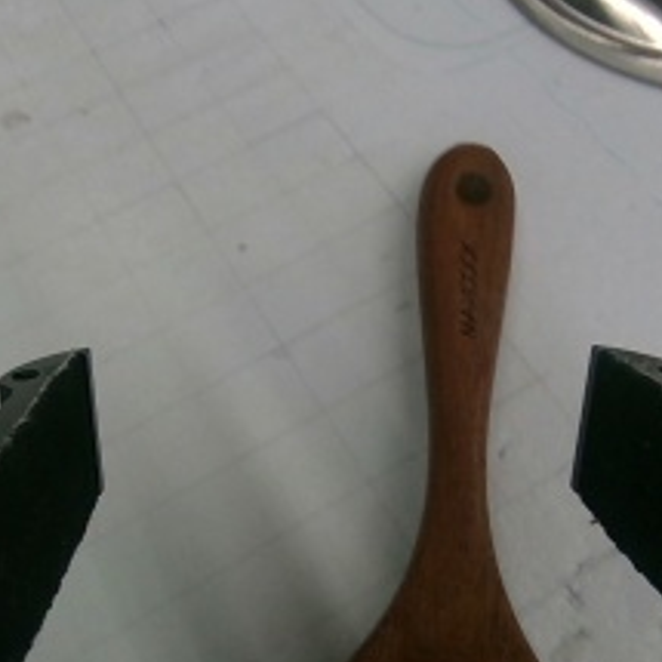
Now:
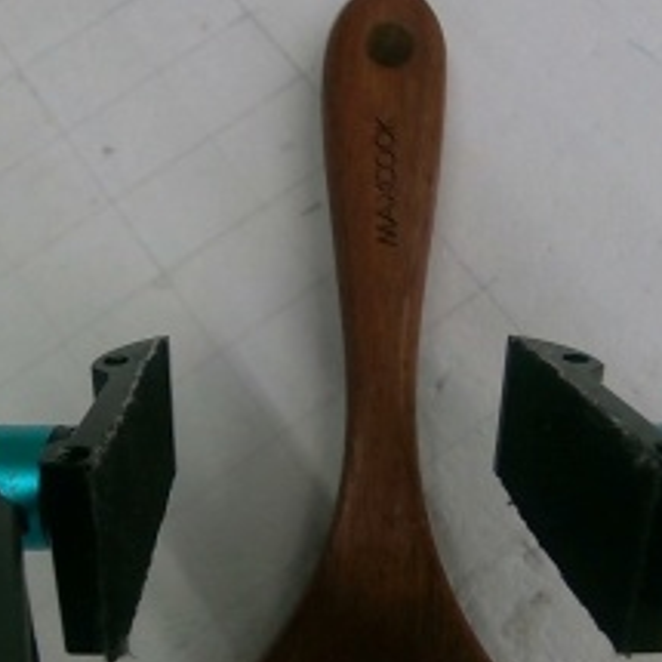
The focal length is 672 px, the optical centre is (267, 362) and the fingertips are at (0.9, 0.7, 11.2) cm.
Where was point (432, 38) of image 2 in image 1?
[506, 187]
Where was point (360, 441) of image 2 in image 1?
[440, 484]
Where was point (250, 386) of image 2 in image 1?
[348, 440]
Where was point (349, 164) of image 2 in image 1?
[440, 273]
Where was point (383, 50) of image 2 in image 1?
[468, 192]
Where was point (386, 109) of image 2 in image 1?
[469, 235]
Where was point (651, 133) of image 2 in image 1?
out of view
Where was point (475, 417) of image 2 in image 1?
[529, 481]
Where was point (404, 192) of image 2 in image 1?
[482, 298]
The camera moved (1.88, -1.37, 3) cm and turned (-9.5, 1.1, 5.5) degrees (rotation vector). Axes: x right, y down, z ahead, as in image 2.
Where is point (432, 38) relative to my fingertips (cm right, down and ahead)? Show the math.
In image 1: (506, 187)
Lens distortion: small
Without the rotation = (506, 187) rotated by (9.5, -1.1, -5.5) degrees = (482, 40)
Shift in x = 482 - 432 = 50 px
Pixels from centre = 482 - 267 = 215 px
Depth = (focal length × move right - pixels from centre × move ahead) / shift = (672 × 1.88 - 215 × 3) / 50 = (1263.36 - 645) / 50 = 618.36 / 50 = 12.4 cm
Right of the camera = (x - centre x) × depth / focal length = (432 - 267) × 12.4 / 672 = 3.0 cm
Down from the camera = (y - centre y) × depth / focal length = (38 - 362) × 12.4 / 672 = -6.0 cm
Offset = (right, down, depth) - fingertips = (3.0, -6.0, 12.4) - (0.9, 0.7, 11.2) = (2.1, -6.7, 1.2) cm
Between the fingers? no
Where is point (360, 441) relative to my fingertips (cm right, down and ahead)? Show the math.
In image 1: (440, 484)
Lens distortion: small
Without the rotation = (440, 484) rotated by (9.5, -1.1, -5.5) degrees = (429, 355)
Shift in y = 355 - 441 = -86 px
Pixels from centre = 355 - 362 = -7 px
Depth = (focal length × move down - pixels from centre × move ahead) / shift = (672 × (-1.37) - (-7) × 3) / (-86) = (-920.64 - (-21)) / (-86) = -899.64 / (-86) = 10.5 cm
Right of the camera = (x - centre x) × depth / focal length = (360 - 267) × 10.5 / 672 = 1.5 cm
Down from the camera = (y - centre y) × depth / focal length = (441 - 362) × 10.5 / 672 = 1.2 cm
Offset = (right, down, depth) - fingertips = (1.5, 1.2, 10.5) - (0.9, 0.7, 11.2) = (0.6, 0.5, -0.7) cm
Between the fingers? yes
